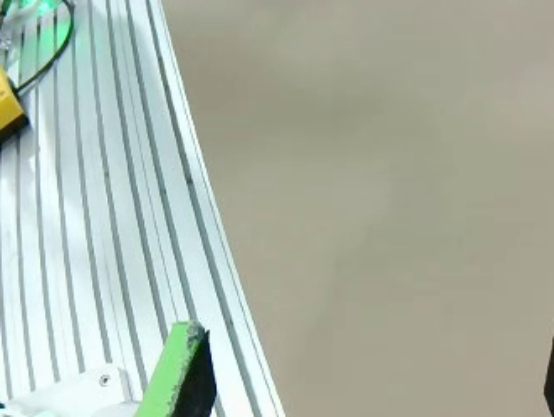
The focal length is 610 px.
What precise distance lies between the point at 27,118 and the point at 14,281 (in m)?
0.238

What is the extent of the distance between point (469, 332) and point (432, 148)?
12.9cm

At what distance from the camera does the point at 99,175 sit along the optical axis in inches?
26.00

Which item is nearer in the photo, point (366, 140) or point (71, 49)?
point (366, 140)

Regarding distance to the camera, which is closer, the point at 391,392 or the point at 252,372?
the point at 391,392

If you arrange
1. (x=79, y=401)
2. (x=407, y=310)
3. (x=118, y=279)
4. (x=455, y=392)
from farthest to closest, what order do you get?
(x=118, y=279), (x=79, y=401), (x=407, y=310), (x=455, y=392)

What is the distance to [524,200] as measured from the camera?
0.351 meters

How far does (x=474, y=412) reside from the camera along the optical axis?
297 mm

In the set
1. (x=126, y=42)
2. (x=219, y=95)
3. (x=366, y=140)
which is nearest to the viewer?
(x=366, y=140)

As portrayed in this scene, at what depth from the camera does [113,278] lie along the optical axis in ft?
1.916

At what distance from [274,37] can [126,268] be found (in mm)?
265

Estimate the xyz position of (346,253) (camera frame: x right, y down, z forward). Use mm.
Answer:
(42, 27, 367)

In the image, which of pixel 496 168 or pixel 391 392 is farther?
pixel 496 168

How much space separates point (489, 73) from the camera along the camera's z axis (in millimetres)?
409

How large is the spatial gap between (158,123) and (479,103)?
0.391m

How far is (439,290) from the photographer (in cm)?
33.9

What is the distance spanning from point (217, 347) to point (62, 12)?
606 millimetres

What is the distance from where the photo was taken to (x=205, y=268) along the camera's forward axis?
562 mm

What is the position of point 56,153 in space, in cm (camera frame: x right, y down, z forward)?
(-26.8, -6.3, 70.2)

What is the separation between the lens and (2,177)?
2.331 ft

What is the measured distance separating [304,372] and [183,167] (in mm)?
346

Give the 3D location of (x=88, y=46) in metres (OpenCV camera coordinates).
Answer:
(-0.267, -0.220, 0.799)

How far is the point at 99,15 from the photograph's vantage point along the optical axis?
2.732 feet
